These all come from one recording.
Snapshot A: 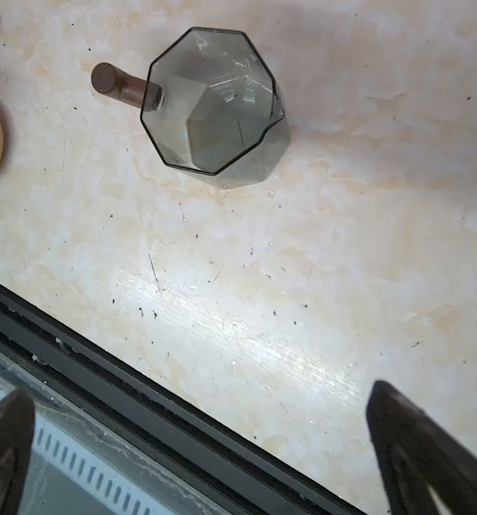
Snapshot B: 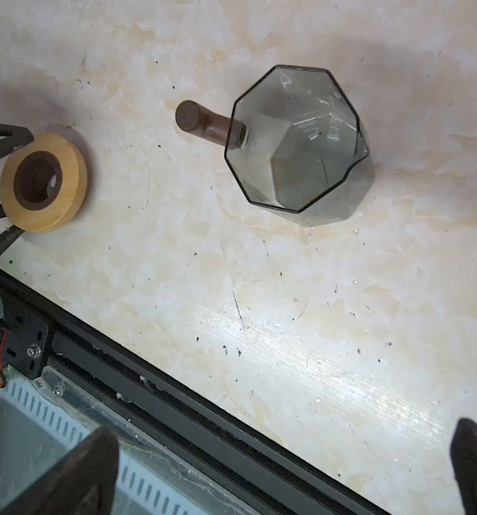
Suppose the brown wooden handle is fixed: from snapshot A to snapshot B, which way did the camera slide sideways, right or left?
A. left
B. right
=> A.
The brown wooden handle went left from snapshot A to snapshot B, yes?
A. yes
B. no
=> B.
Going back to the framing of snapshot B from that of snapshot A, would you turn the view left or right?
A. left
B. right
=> A.
